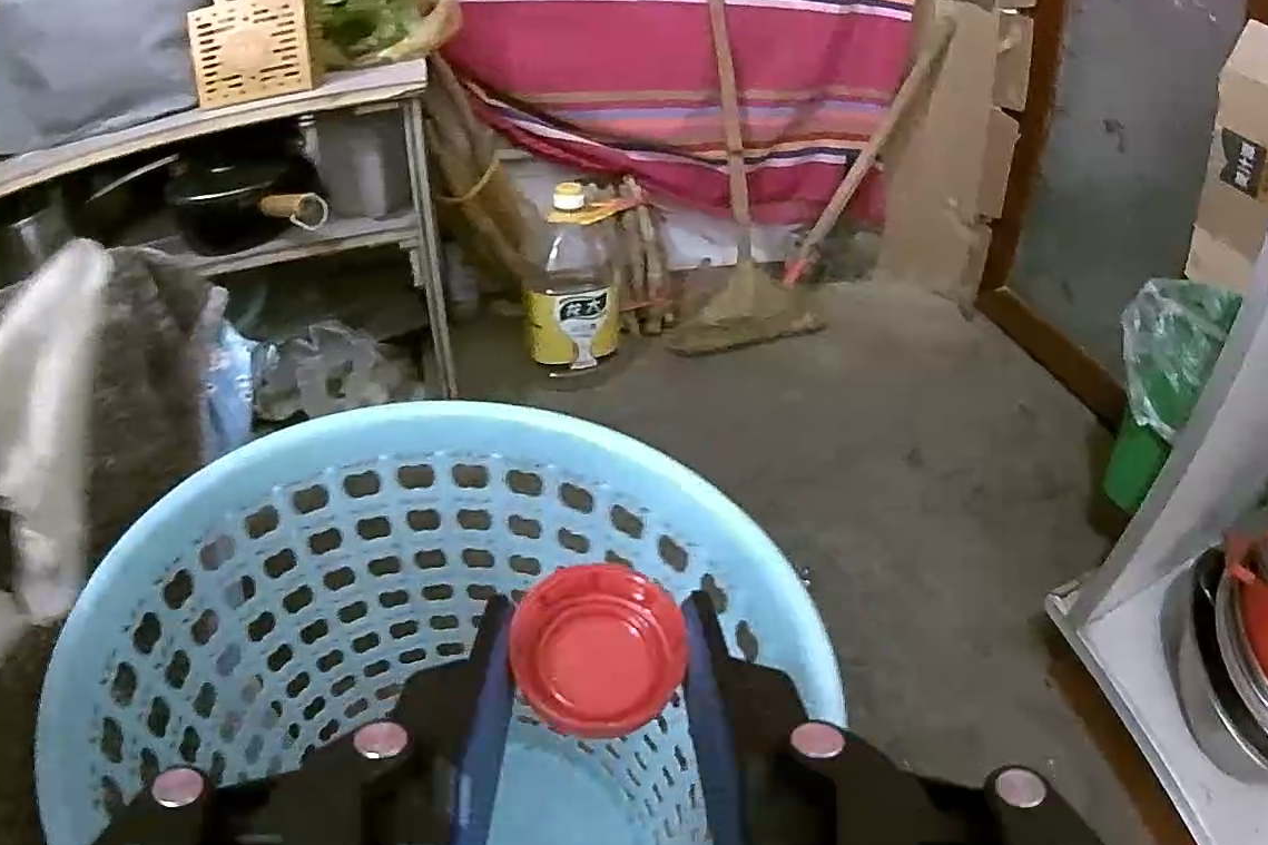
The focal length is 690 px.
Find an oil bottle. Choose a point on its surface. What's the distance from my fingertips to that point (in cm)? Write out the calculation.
Where the fingertips would meet: pixel (600, 622), depth ≈ 12.9 cm
Oil bottle: pixel (570, 296), depth ≈ 105.9 cm
Forward = object depth − fingertip depth = 105.9 − 12.9 = 93.0 cm
Right of the fingertips ≈ -3.9 cm
Down from the fingertips ≈ -24.9 cm
Distance = √(forward² + right² + down²) = √(93.0² + (-3.9)² + (-24.9)²) = 96.4 cm
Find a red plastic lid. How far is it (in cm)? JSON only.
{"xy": [595, 644], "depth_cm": 11.8}
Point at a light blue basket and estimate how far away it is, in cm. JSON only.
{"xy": [267, 608], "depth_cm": 27.1}
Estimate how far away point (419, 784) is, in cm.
7.2
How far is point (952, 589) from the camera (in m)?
0.831
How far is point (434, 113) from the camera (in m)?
0.952
